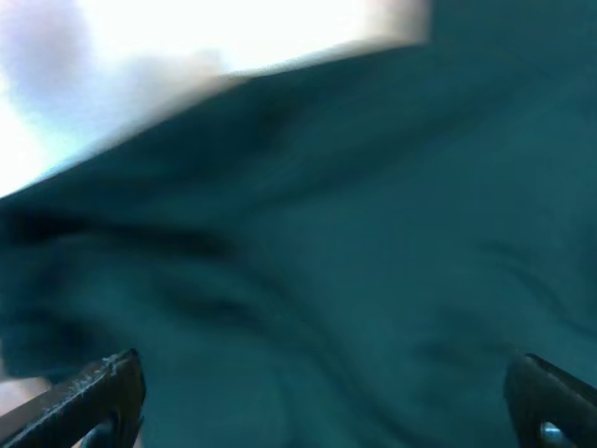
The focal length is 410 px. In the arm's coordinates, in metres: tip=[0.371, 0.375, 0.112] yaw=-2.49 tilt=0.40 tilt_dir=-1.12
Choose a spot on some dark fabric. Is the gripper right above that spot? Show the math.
Dark fabric: at (429, 209)
Where the gripper would land: (315, 282)
Offset right in the image ≈ 0.059 m
Offset up in the image ≈ 0.038 m
Image right, in the arm's axes = (cos(yaw), sin(yaw)) = (cos(-2.49), sin(-2.49)) = (-0.795, -0.606)
Image up, in the arm's axes = (-sin(yaw), cos(yaw)) = (0.606, -0.795)
Move = offset right × image right + offset up × image up = 0.059 × (-0.795, -0.606) + 0.038 × (0.606, -0.795) = (-0.024, -0.066) m
Goal = tip + move = (0.371, 0.375) + (-0.024, -0.066) = (0.347, 0.309) m
Length of the move = √((-0.024)² + (-0.066)²) = 0.070 m
Lined up (within 0.02 m)? 0.070 ≥ 0.02, so no
